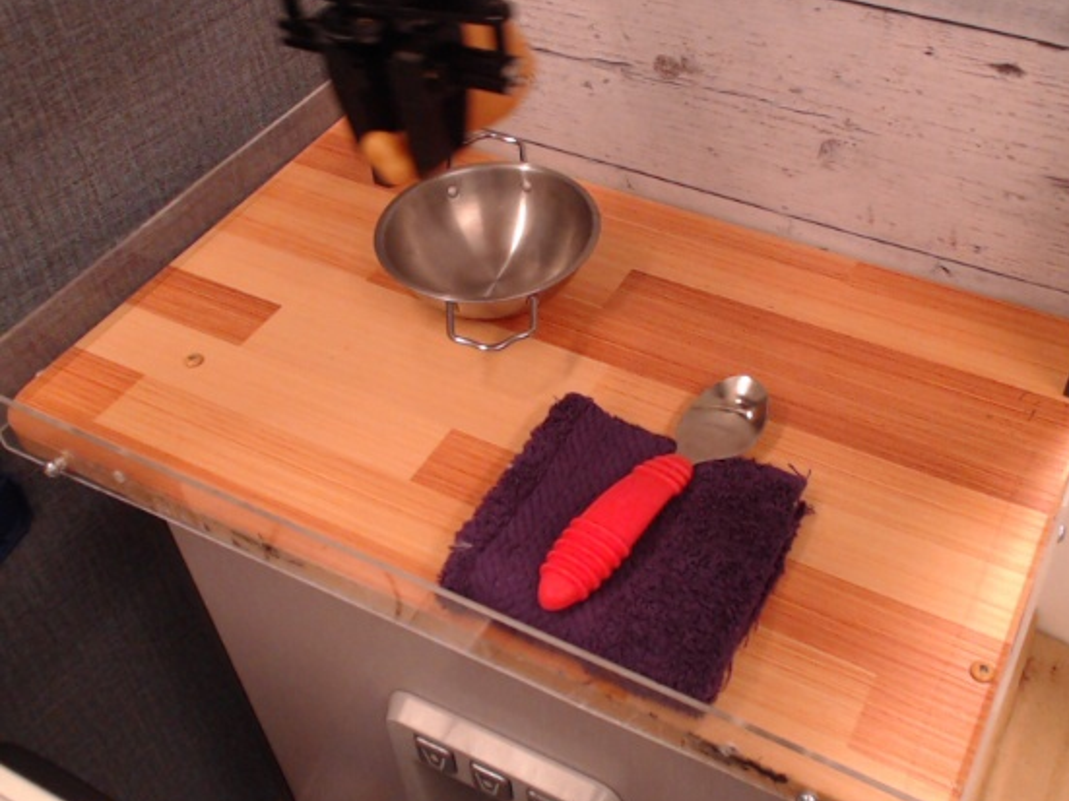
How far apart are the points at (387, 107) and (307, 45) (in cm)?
3.6
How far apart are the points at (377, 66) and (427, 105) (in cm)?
3.0
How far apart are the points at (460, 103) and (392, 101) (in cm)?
2.9
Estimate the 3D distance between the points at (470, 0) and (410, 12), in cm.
2.1
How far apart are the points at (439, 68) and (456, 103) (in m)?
0.031
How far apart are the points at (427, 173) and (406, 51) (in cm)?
4.5
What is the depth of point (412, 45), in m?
0.417
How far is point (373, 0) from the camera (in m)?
0.399
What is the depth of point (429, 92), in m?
0.409
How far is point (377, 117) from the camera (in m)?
0.442
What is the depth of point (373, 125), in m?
0.442
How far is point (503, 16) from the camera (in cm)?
38.9
